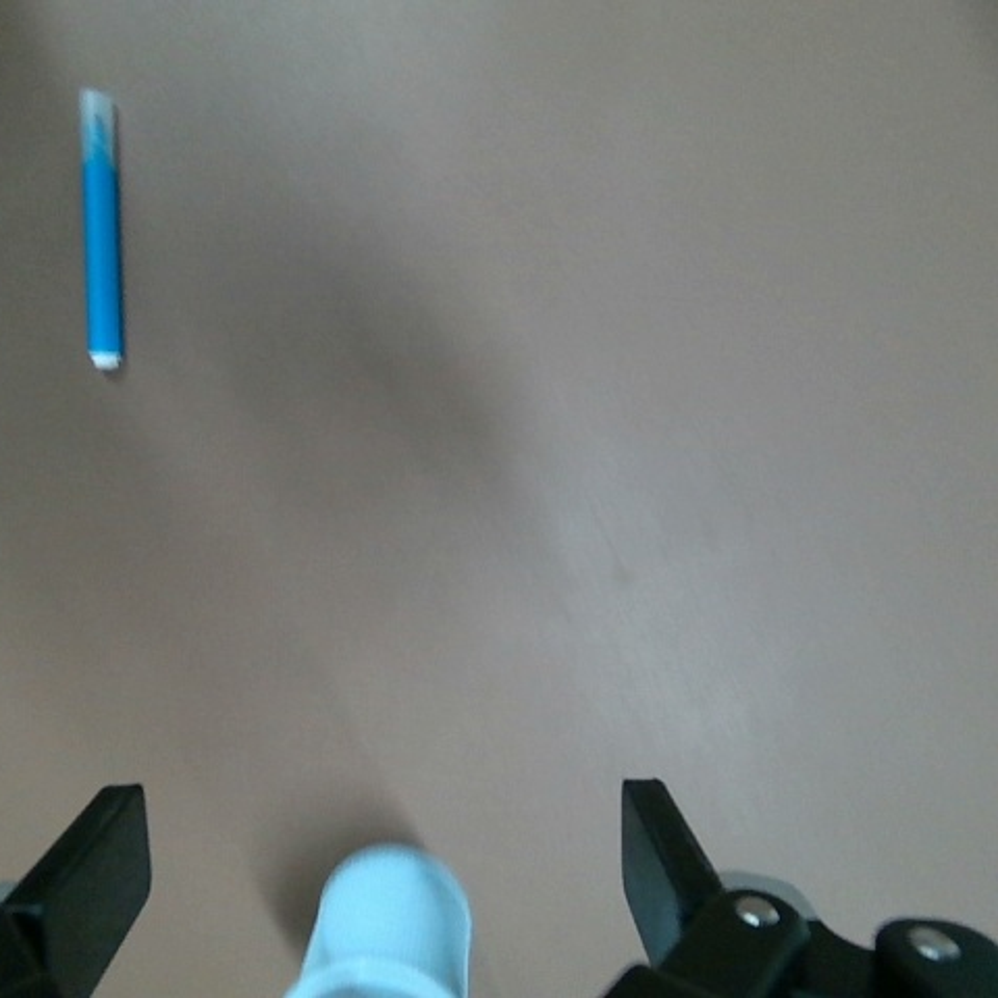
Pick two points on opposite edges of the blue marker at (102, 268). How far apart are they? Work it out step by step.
True size ≈ 13.8 cm
Opposite edges: (97, 92), (106, 370)
Size in pixels = √((106 − 97)² + (370 − 92)²) = 278 px
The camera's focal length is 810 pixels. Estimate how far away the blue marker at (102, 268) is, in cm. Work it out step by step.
Depth = focal length × true size / size in pixels = 810 × 13.8 / 278 = 40.2 cm
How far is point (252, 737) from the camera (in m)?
0.420
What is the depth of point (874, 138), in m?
0.375
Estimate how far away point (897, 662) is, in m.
0.394
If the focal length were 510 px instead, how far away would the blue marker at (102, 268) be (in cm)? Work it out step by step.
Depth = focal length × true size / size in pixels = 510 × 13.8 / 278 = 25.3 cm
